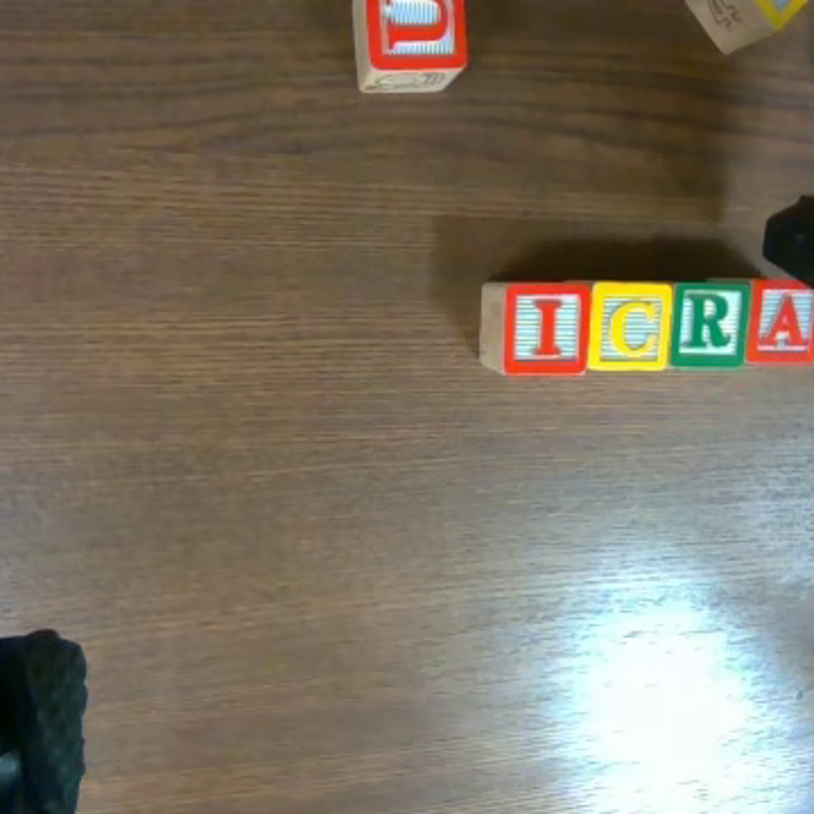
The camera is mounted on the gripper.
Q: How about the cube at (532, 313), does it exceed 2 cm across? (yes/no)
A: Yes
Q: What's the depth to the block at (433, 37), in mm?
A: I'd estimate 220 mm.
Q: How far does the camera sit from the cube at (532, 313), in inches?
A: The camera is 9.6 in from the cube at (532, 313).
